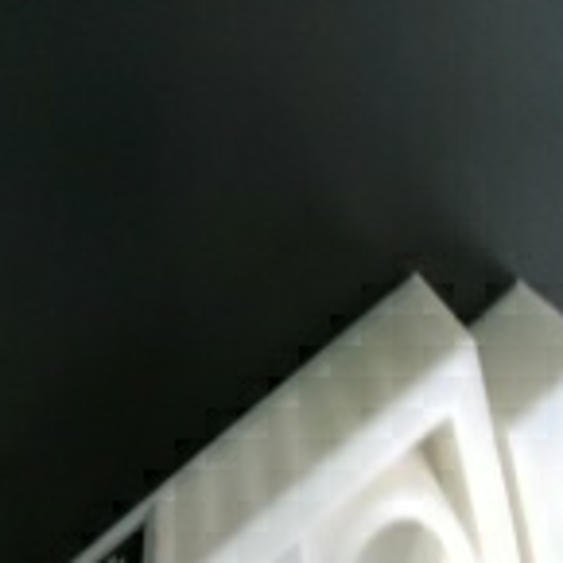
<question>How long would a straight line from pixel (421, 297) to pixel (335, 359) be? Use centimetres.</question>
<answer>2.1cm</answer>
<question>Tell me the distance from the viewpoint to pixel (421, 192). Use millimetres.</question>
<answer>148mm</answer>
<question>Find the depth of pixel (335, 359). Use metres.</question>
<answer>0.144m</answer>
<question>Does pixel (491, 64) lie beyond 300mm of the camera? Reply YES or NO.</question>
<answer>NO</answer>
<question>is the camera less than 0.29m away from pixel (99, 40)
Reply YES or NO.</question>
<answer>YES</answer>
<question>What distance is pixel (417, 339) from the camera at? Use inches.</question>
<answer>5.2in</answer>
